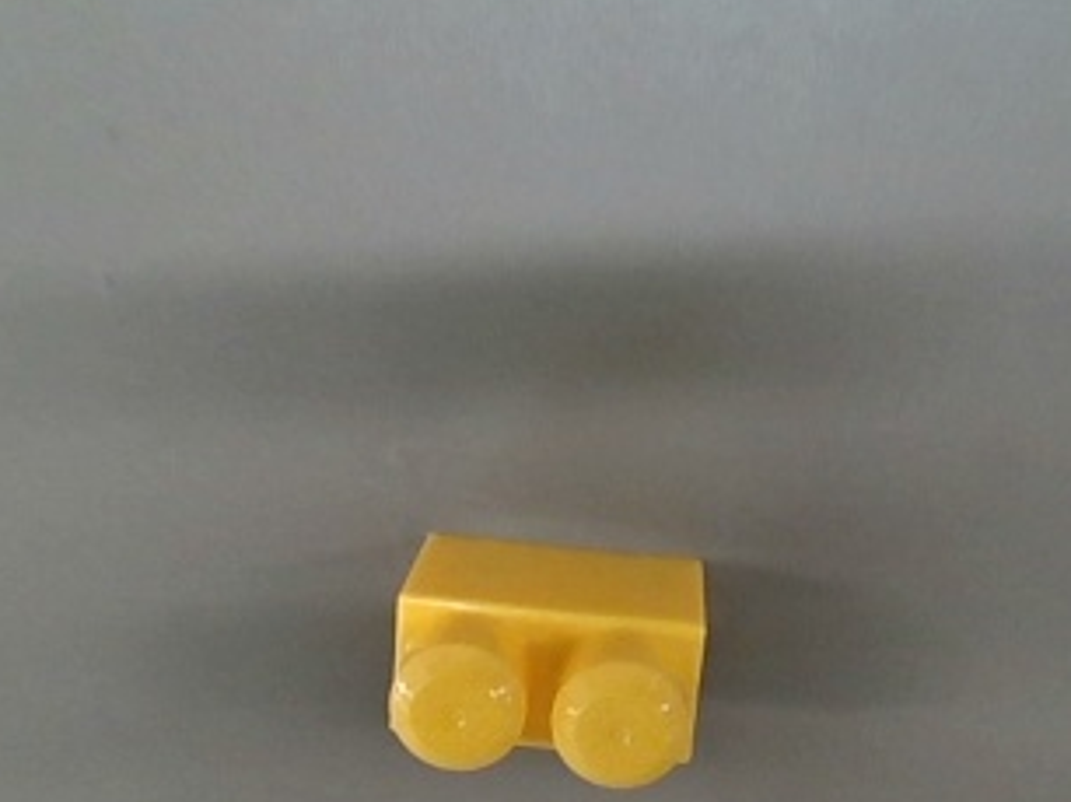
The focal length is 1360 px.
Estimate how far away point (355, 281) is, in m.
0.293
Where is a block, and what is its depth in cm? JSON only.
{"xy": [530, 646], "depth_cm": 26.7}
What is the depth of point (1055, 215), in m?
0.281
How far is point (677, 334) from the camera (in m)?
0.292
